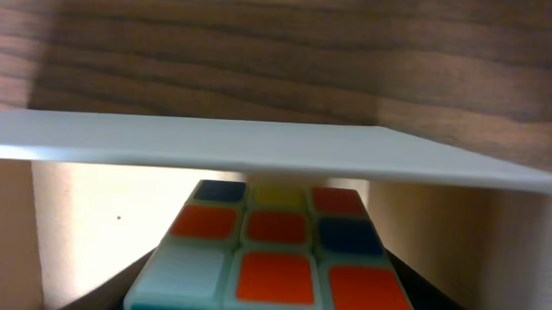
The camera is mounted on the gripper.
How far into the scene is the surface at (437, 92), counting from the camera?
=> 14.7 cm
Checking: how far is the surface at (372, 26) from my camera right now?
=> 14.2 cm
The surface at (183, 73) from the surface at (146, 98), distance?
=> 2.3 cm
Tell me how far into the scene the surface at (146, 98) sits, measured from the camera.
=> 15.0 cm
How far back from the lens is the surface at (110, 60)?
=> 14.8 cm
